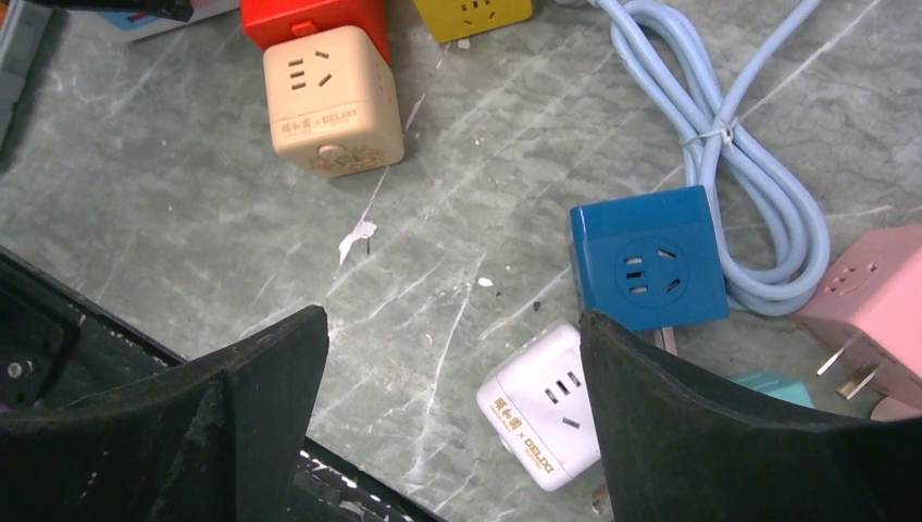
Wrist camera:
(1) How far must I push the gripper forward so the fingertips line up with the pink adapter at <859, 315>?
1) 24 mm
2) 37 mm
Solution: 1
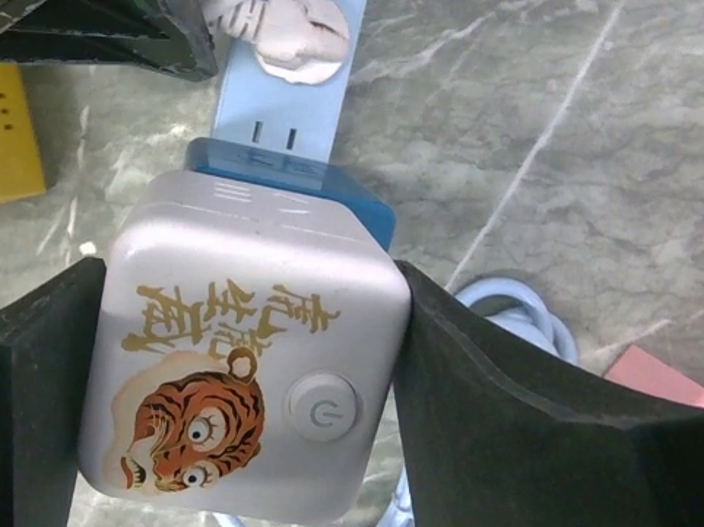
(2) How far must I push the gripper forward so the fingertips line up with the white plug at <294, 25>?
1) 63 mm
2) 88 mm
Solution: 2
